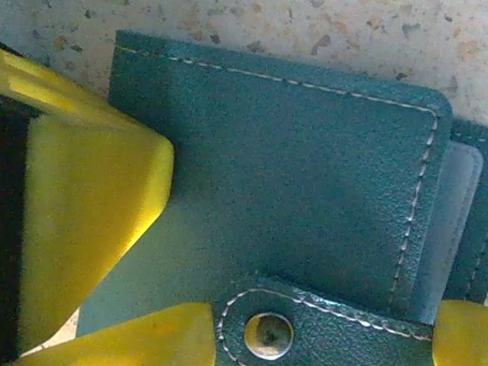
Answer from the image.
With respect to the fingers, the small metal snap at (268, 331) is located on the left.
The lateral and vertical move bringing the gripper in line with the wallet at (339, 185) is 0.003 m to the right and 0.025 m up.
